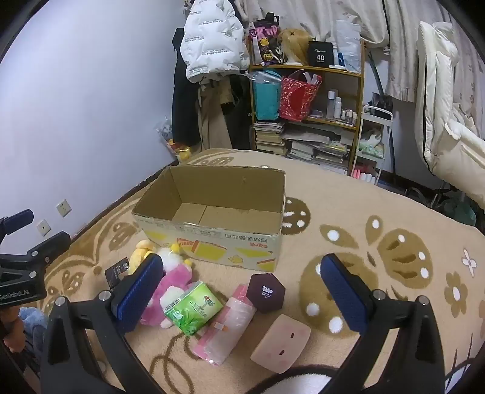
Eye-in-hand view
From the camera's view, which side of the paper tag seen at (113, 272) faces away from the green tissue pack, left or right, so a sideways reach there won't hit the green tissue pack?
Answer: Left.
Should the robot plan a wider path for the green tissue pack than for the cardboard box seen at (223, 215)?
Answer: No.
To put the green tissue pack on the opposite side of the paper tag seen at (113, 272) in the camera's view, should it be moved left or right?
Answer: Left.
